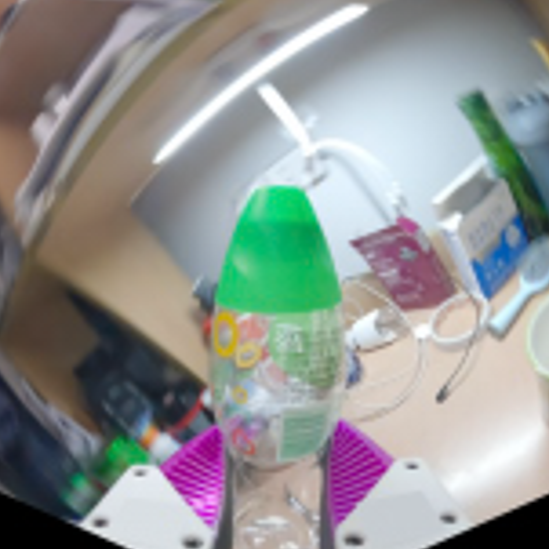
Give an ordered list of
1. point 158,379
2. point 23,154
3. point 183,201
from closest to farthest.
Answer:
point 23,154 → point 158,379 → point 183,201

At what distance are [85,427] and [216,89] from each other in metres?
0.72

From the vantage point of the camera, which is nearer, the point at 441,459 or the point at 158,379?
the point at 441,459

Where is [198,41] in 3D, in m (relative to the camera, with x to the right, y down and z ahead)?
(-0.069, -0.212, 0.223)

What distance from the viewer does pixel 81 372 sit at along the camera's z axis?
21.67 inches

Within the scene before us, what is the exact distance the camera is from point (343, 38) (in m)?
0.49

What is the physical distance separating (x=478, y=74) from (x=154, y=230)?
2.690ft

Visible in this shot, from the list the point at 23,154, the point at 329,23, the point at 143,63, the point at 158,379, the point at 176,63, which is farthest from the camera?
the point at 158,379

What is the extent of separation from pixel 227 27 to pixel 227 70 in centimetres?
5.7

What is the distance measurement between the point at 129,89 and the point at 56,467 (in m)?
0.66

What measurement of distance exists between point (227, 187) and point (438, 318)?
48.0cm

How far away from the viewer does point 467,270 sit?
377 millimetres

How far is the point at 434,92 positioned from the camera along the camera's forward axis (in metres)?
0.50

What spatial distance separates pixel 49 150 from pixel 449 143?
2.135 feet

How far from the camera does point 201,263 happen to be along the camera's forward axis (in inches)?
28.82

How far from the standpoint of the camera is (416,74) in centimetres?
49.0

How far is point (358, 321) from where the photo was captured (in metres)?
0.50

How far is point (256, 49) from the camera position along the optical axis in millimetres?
269

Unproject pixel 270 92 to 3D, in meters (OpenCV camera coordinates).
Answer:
(-0.005, -0.226, 0.349)

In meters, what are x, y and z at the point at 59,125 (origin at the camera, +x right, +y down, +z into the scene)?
(-0.161, -0.116, 0.178)

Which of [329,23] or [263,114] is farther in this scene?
[263,114]

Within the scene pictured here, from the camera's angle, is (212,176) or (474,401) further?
(212,176)

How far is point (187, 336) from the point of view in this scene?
54.2 centimetres
